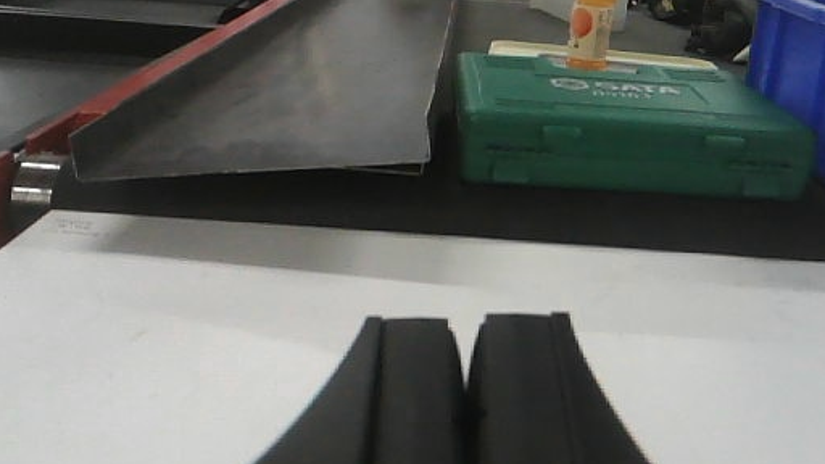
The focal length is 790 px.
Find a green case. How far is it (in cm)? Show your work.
Position in the image: (629, 136)
Endpoints: (459, 116), (814, 141)
Size in pixels = √((814 - 459)² + (141 - 116)²) = 356 px
Actual size ≈ 33.9 cm
Distance = focal length · actual size / size in pixels = 790 · 33.9 / 356 = 75.2 cm
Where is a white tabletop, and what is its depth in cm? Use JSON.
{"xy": [179, 348], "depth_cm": 52.8}
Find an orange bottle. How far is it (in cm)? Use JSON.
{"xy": [595, 7], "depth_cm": 118.2}
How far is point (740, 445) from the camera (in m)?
0.482
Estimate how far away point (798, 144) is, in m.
0.762
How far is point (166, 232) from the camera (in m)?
0.690
